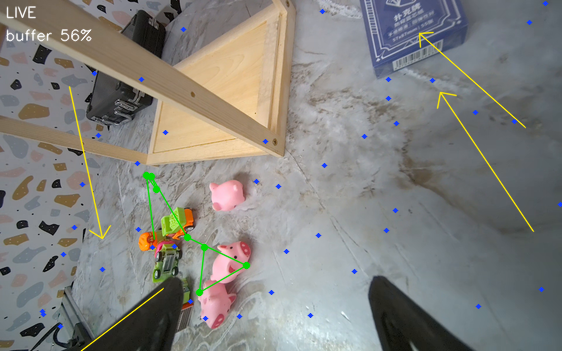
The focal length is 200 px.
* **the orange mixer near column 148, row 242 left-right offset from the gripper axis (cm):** 19.4 left
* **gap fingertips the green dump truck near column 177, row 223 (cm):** 22.3
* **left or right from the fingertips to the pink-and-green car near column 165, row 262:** left
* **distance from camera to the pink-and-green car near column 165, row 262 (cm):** 28.1
